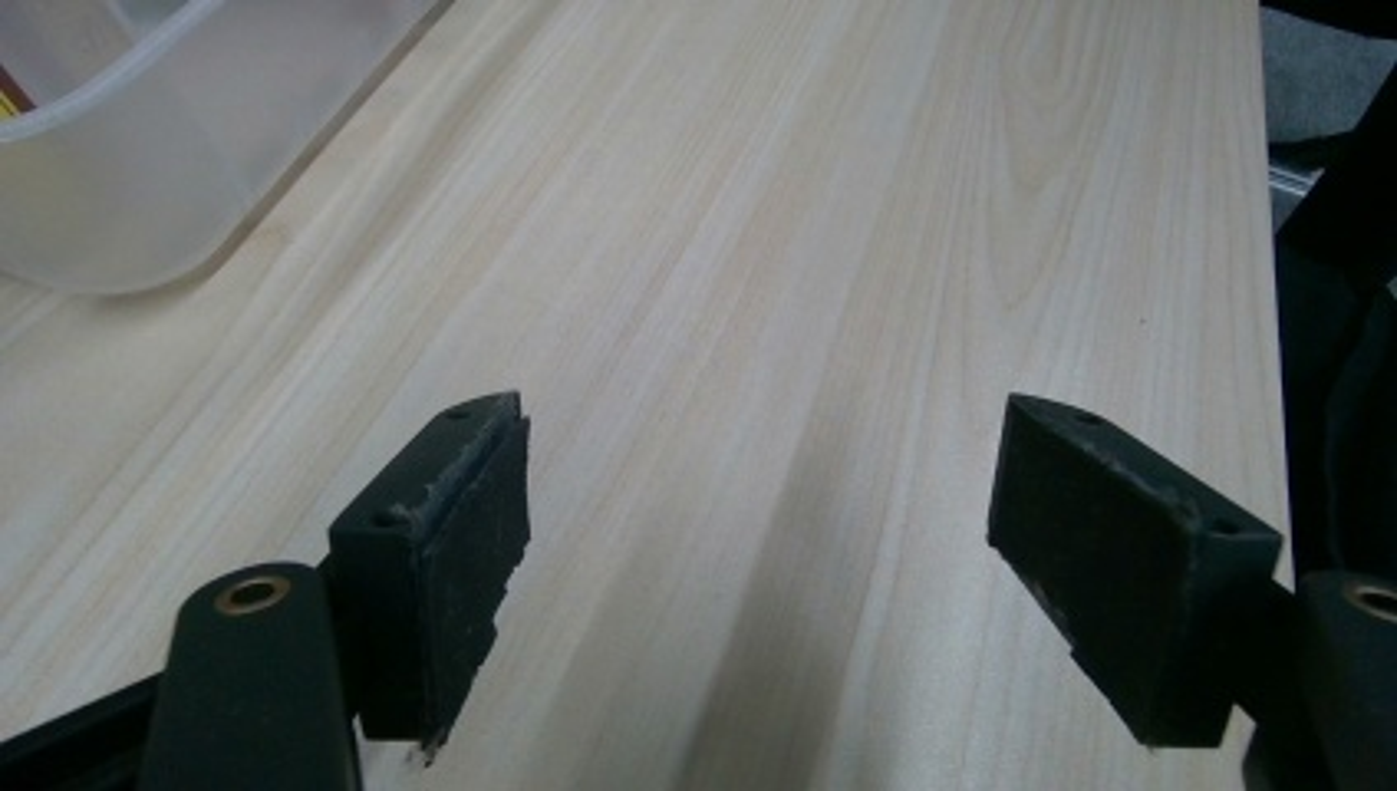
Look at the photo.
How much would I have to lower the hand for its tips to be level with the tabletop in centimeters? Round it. 4 centimeters
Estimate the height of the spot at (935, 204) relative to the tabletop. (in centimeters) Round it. 0 centimeters
